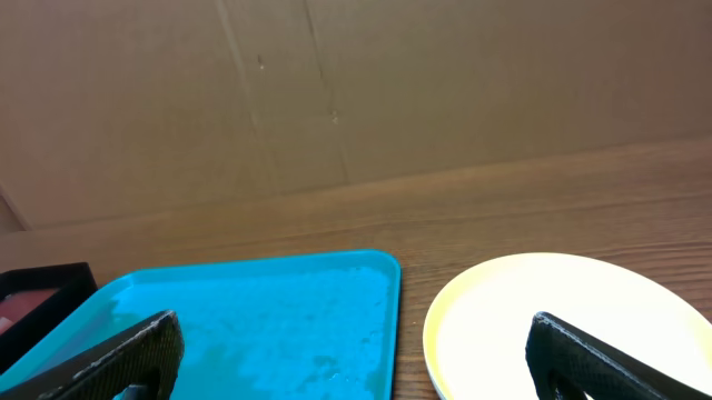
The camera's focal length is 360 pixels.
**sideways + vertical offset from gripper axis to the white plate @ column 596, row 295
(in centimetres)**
19.8 centimetres right, 12.2 centimetres down

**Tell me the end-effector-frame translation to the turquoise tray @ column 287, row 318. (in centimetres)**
6.8 centimetres left, 19.5 centimetres down, 21.4 centimetres forward

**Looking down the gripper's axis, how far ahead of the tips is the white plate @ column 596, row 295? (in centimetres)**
16.3 centimetres

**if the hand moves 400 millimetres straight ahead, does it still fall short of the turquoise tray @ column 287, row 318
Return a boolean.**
false

